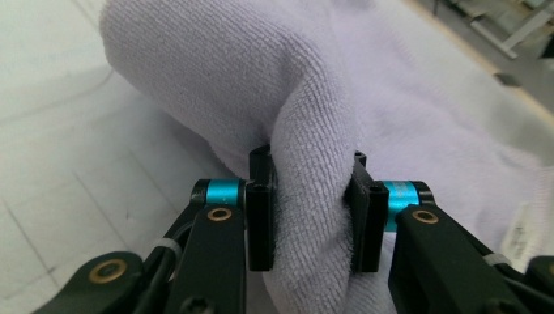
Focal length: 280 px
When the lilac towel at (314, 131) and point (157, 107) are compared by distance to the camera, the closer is the lilac towel at (314, 131).
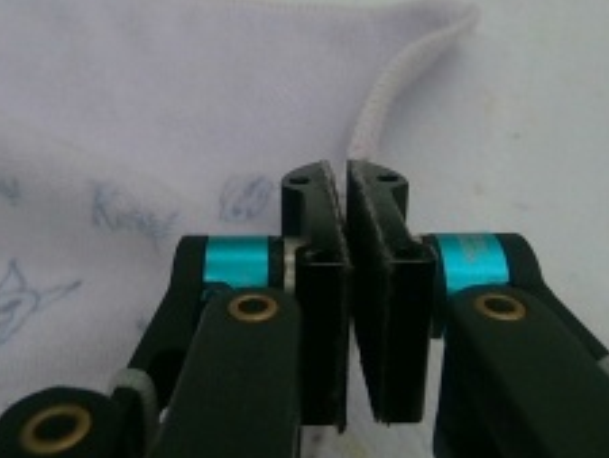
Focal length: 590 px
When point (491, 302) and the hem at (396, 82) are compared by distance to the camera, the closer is point (491, 302).
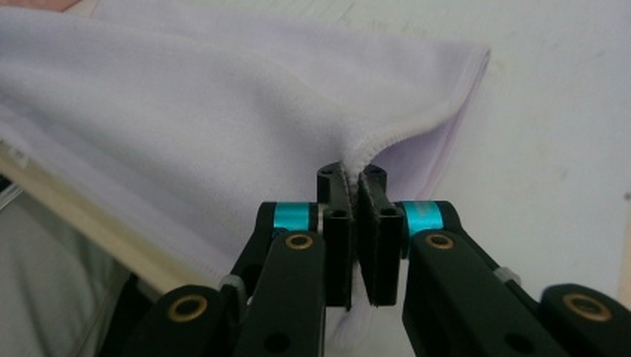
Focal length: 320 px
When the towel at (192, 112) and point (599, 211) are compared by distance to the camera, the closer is point (599, 211).
